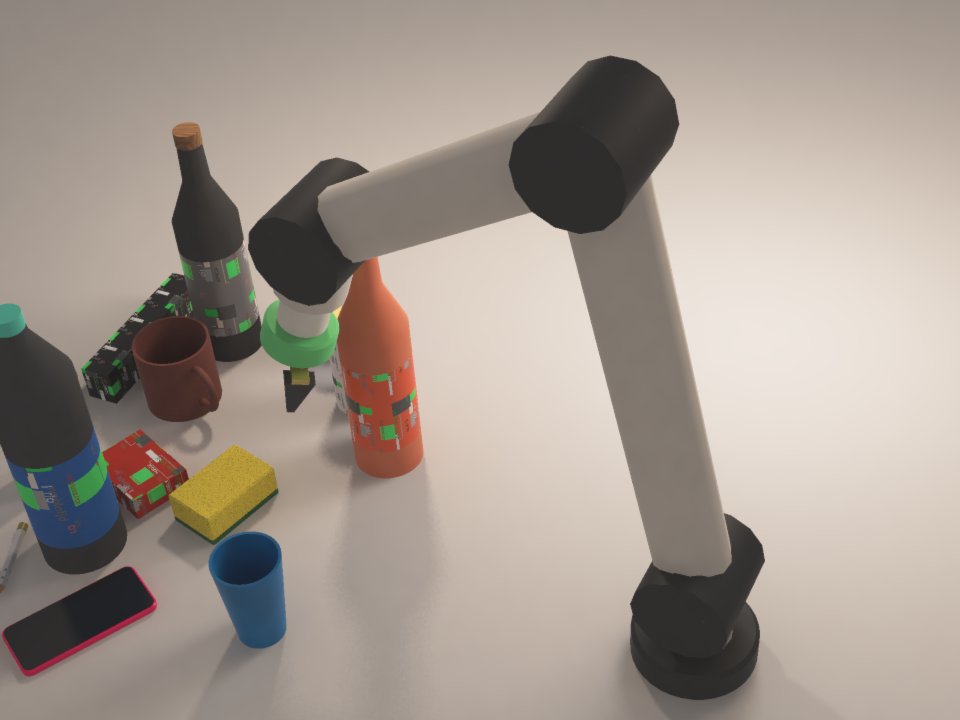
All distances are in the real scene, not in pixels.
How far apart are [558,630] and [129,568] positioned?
0.445 metres

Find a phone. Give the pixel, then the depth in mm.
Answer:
[78,620], 1402 mm

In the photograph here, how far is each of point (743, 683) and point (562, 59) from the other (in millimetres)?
1186

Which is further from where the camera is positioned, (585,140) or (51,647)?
(51,647)

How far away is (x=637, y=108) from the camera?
3.284ft

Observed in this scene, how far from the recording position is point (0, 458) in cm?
159.6

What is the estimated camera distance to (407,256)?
1.841 metres

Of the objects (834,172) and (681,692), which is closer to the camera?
(681,692)

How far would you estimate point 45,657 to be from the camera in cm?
137.0

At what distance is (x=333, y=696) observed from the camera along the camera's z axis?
1.327 meters

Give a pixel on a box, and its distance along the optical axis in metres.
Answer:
[142, 473], 1.526 metres

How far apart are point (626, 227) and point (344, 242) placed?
270 millimetres

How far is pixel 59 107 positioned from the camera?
85.76 inches

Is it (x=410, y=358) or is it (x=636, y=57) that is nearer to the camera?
(x=410, y=358)

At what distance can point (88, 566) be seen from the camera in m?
1.454

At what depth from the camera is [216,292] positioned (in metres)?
1.631

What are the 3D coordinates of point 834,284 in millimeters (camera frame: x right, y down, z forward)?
(438, -93, 1749)

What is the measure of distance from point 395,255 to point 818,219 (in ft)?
1.821

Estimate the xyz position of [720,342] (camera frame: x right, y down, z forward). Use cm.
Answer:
(28.5, -2.1, 167.9)
